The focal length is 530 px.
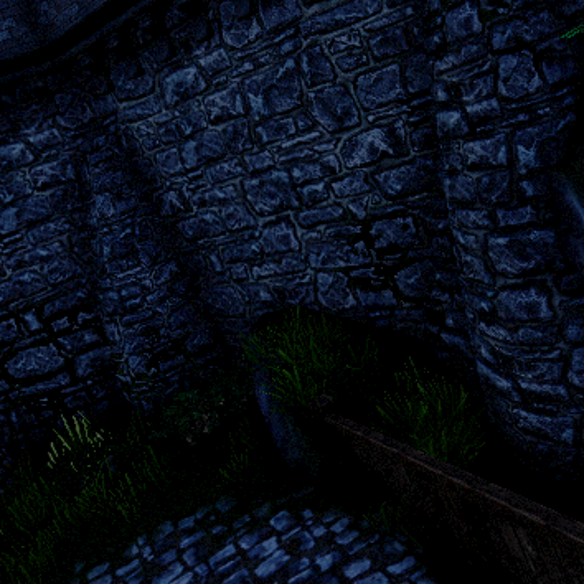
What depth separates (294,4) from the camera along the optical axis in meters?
7.63

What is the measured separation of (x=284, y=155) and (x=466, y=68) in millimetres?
3638

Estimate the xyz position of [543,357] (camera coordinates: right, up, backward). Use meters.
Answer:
(3.00, -0.73, -6.42)

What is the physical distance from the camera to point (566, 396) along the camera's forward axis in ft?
21.1

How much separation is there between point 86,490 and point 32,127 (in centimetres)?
744

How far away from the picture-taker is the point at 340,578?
6.25 m

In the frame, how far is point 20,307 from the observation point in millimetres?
12171

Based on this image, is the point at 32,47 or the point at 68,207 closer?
the point at 32,47

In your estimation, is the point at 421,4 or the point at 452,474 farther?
the point at 421,4

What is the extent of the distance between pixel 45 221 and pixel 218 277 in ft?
13.6

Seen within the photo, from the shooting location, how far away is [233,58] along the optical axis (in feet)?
28.5

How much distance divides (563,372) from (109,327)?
8.89 meters

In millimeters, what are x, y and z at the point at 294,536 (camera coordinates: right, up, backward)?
(37, -3037, -7152)

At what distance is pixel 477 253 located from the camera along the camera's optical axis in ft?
22.1

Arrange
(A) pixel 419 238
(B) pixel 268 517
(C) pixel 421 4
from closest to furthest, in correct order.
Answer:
(C) pixel 421 4 < (B) pixel 268 517 < (A) pixel 419 238

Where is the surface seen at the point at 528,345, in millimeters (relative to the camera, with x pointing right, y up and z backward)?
(2870, -603, -6514)

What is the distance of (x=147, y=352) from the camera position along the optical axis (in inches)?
450

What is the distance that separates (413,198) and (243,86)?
354 centimetres

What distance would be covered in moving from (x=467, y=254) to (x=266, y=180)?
4095mm

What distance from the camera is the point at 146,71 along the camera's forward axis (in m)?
9.86

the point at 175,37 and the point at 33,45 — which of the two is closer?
the point at 175,37

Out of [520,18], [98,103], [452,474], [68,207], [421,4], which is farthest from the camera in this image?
[68,207]

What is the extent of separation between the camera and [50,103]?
1095 centimetres
